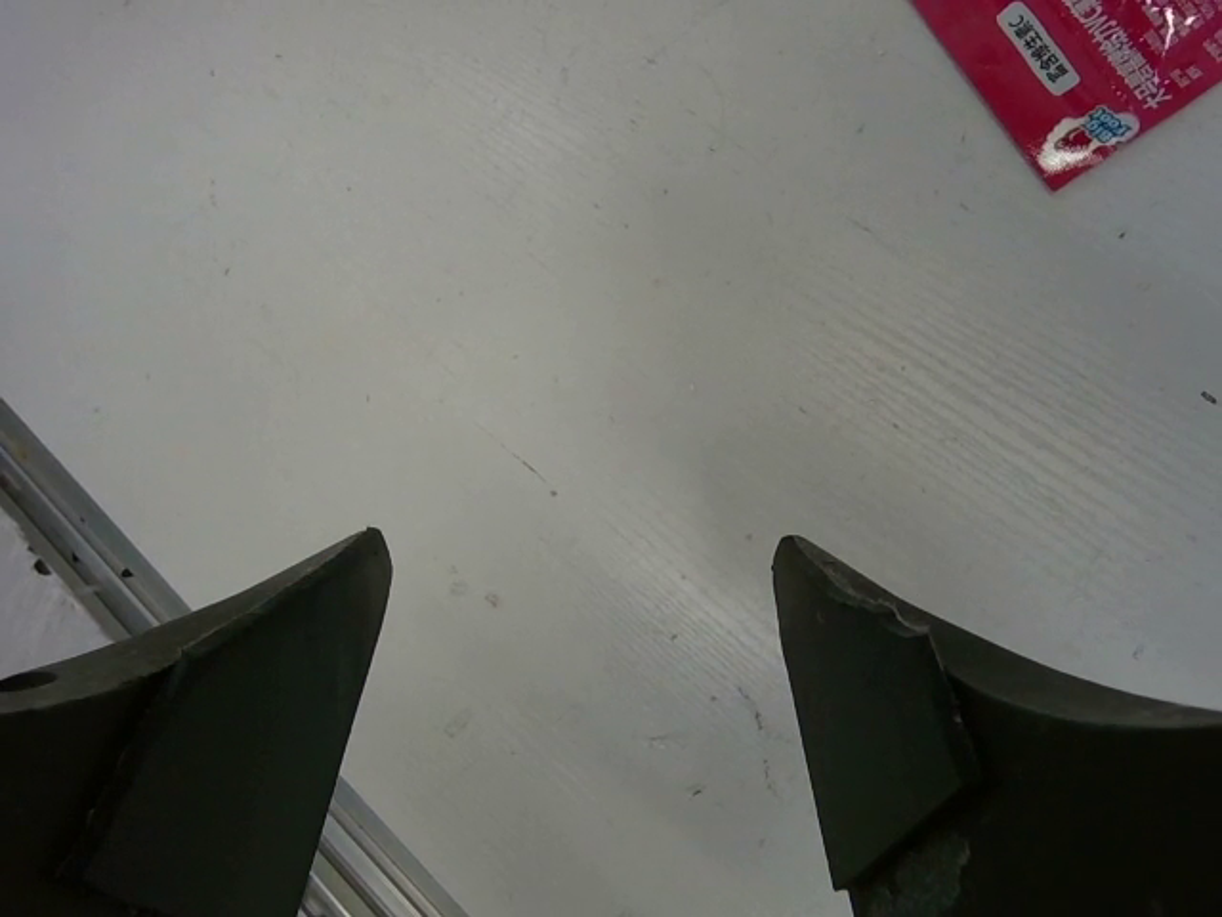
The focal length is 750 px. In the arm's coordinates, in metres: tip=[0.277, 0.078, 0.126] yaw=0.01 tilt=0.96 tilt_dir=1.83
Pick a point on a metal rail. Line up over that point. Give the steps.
Metal rail: at (77, 526)
Where the gripper would land: (702, 528)
Offset right in the picture ≈ -0.315 m
Offset up in the picture ≈ -0.008 m
Picture right, in the arm's axes = (cos(yaw), sin(yaw)) = (cos(0.01), sin(0.01)) = (1.000, 0.010)
Picture up, in the arm's axes = (-sin(yaw), cos(yaw)) = (-0.010, 1.000)
Move = offset right * picture right + offset up * picture up = -0.315 * (1.000, 0.010) + (-0.008) * (-0.010, 1.000) = (-0.315, -0.011) m
Goal = tip + move = (0.277, 0.078) + (-0.315, -0.011) = (-0.038, 0.067) m
Distance to move = sqrt((-0.315)^2 + (-0.011)^2) = 0.315 m
Lined up before moving (within 0.02 m)? 0.315 >= 0.02, so no
